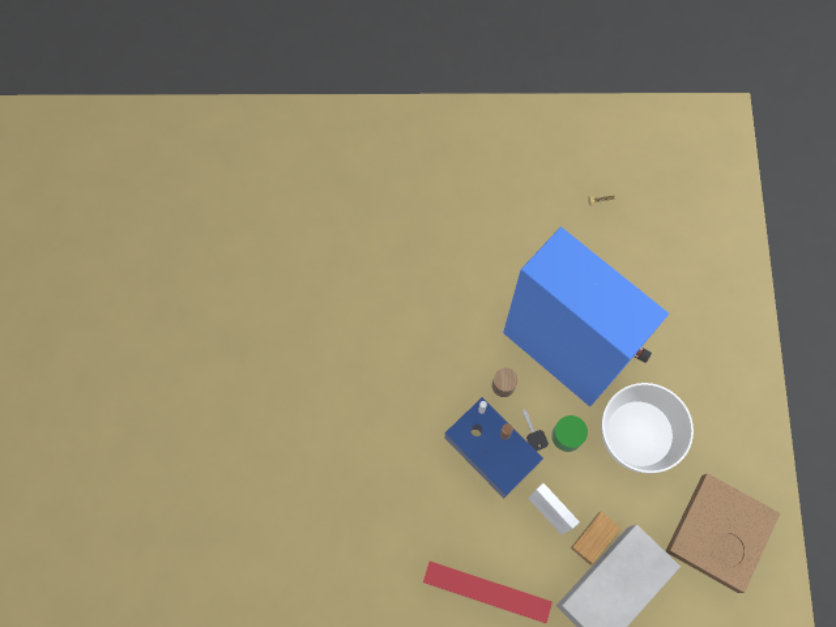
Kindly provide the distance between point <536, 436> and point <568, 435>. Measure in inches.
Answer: 2 inches
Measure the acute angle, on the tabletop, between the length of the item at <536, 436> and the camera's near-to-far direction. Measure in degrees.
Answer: 19 degrees
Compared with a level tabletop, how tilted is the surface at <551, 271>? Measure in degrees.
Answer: 0 degrees
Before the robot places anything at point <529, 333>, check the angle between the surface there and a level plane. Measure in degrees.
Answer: 90 degrees
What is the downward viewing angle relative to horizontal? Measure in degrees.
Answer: 72 degrees
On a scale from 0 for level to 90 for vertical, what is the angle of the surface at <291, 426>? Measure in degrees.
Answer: 0 degrees
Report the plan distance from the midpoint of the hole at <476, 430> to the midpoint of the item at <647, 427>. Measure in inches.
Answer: 9 inches
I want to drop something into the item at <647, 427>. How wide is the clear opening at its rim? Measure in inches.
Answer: 4 inches
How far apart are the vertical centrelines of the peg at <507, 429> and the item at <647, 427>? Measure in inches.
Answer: 7 inches
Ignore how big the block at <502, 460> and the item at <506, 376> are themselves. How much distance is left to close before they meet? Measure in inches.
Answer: 1 inch
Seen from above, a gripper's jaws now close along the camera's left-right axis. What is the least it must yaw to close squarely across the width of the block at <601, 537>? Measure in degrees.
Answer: 43 degrees
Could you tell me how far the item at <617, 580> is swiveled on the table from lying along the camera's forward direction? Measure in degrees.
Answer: 47 degrees
